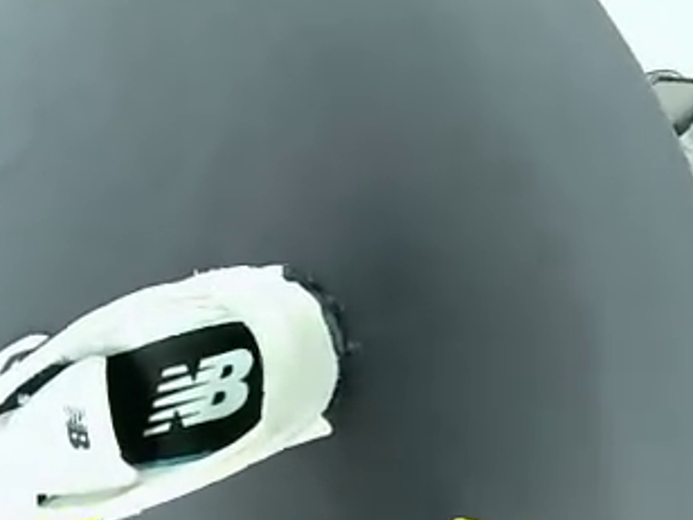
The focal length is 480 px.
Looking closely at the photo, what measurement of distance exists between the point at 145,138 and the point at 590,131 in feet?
0.934

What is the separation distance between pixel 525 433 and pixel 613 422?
0.064 meters

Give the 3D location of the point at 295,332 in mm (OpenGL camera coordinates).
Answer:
(-17, -25, -160)

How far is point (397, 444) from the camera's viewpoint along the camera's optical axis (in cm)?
24.1

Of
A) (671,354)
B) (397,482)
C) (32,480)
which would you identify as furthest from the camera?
(671,354)

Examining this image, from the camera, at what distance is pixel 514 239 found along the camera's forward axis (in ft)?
0.870

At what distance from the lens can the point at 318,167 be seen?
26.8 cm

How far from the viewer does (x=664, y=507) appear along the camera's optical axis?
24.0 centimetres

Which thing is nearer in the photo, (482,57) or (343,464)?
(343,464)

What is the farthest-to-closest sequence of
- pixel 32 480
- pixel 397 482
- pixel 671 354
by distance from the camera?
pixel 671 354, pixel 397 482, pixel 32 480

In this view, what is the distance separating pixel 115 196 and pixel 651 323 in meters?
0.342

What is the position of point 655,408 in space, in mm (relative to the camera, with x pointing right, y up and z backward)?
(205, -83, -251)

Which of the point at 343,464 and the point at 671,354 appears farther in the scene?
the point at 671,354

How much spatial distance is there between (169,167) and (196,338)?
11.3 centimetres

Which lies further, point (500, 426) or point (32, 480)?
point (500, 426)

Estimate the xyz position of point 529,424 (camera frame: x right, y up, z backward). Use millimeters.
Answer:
(107, -88, -246)

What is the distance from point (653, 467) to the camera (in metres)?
0.244

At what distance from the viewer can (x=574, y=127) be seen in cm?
28.3

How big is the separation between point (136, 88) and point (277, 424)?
0.772 feet

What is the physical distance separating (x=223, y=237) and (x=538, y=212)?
0.603ft

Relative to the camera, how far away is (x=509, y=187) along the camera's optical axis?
271 mm

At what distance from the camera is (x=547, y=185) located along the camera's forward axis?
273 mm

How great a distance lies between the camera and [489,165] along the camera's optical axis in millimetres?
273
